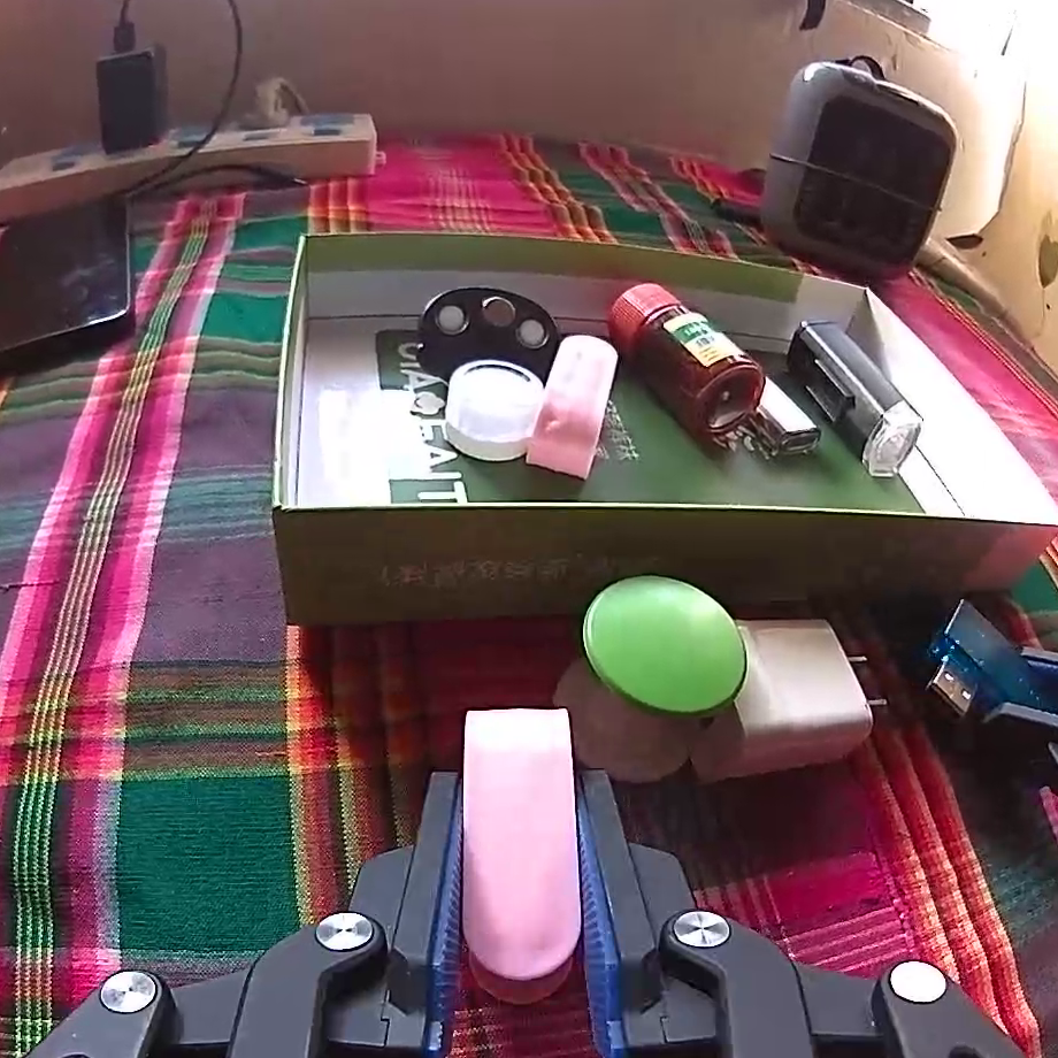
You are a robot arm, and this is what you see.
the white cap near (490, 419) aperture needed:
2.6 cm.
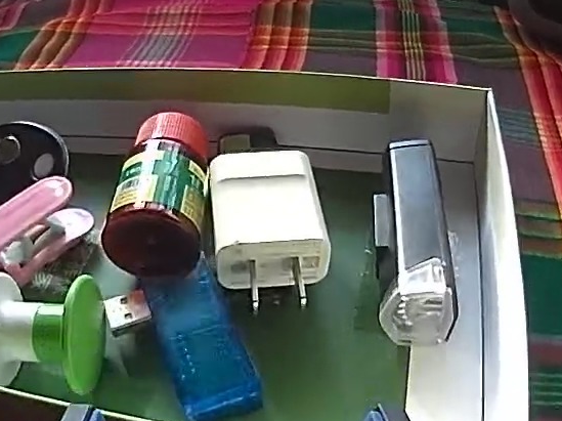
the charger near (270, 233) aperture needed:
3.2 cm.
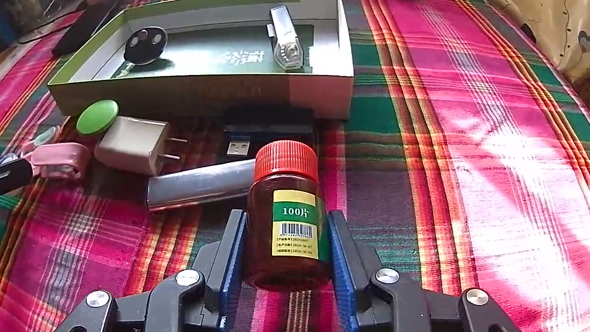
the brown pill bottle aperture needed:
2.8 cm.
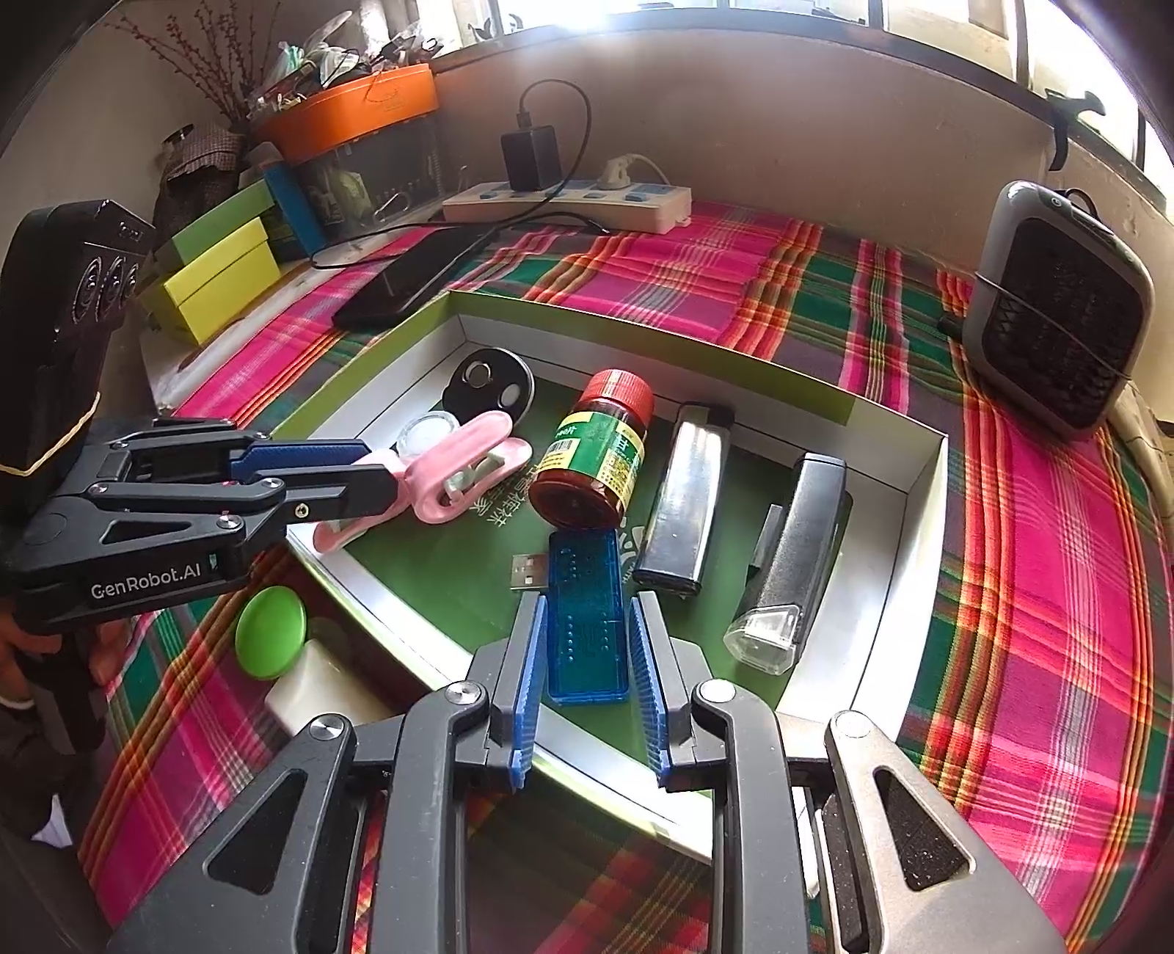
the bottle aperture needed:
2.9 cm.
